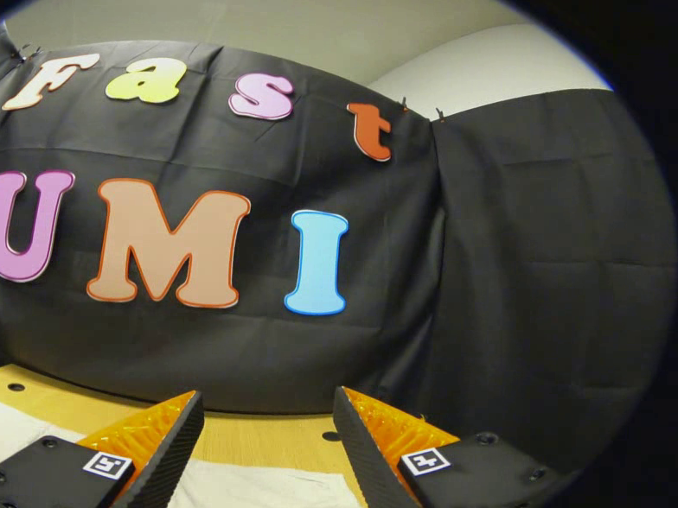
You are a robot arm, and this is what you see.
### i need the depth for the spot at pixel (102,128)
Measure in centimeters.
43.1

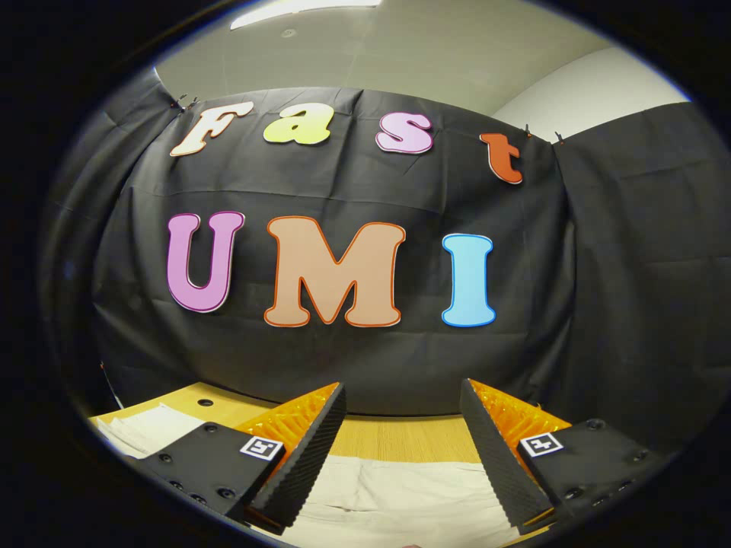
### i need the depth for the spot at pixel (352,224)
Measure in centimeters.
61.7

